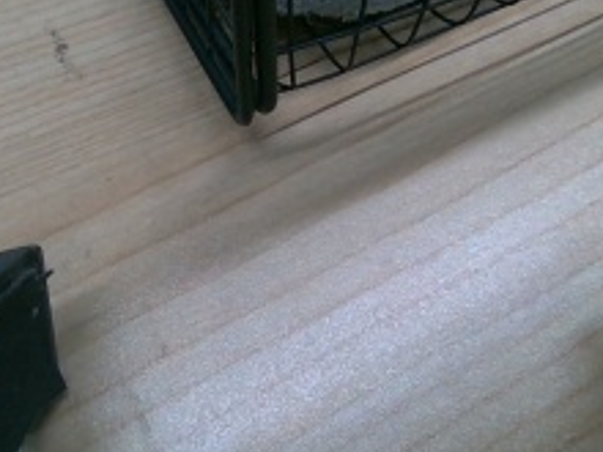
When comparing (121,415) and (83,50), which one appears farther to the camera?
(83,50)

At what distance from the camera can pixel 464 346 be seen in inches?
3.93

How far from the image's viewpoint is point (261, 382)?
0.316ft

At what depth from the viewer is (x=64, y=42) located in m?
0.129

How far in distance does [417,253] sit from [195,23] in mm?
65

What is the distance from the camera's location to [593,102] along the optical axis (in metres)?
0.124

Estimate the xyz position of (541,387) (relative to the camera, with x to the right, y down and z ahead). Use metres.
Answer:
(0.039, 0.026, 0.097)

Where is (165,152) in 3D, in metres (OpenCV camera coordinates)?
(-0.027, -0.015, 0.116)

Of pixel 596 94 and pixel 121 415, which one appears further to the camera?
pixel 596 94

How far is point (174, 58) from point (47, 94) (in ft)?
0.089

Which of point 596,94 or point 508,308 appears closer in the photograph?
point 508,308

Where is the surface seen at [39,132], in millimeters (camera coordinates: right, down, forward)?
(-53, -19, 118)

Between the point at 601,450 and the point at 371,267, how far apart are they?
4.6 cm

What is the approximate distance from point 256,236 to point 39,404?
45mm

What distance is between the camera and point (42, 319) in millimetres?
79

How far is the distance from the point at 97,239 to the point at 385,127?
2.35 inches

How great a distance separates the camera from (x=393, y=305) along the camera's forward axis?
10.3cm

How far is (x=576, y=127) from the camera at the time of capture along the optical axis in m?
0.121

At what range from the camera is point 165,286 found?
0.104 meters

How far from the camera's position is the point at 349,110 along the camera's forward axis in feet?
0.399
